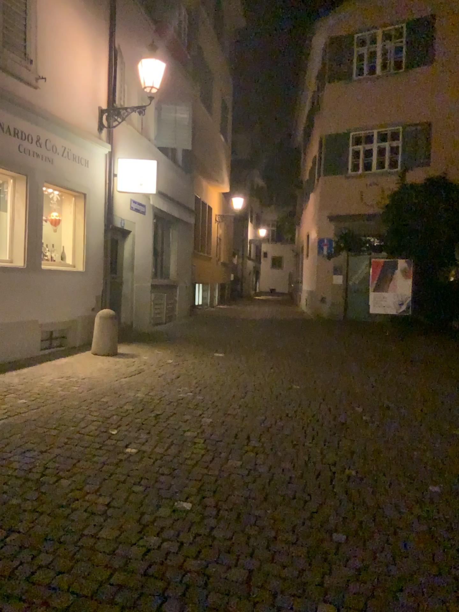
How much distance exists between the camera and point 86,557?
8.34ft

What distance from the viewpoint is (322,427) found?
4867mm

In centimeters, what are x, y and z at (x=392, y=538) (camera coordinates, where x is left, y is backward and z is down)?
(-96, -295, 140)

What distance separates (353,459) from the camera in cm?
414

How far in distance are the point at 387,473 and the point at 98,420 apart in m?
2.50

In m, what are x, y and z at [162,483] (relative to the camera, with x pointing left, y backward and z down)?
(0.45, -3.44, 1.25)

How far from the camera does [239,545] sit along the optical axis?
9.00 feet

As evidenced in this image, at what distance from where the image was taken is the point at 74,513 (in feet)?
9.66

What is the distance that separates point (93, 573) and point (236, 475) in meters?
1.42

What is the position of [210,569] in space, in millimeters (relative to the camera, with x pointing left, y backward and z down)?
(91, -2514, 1346)

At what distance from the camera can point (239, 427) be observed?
15.3ft

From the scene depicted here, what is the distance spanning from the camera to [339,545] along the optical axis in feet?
9.27

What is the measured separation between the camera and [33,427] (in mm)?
4227

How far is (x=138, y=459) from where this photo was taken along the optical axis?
380 centimetres
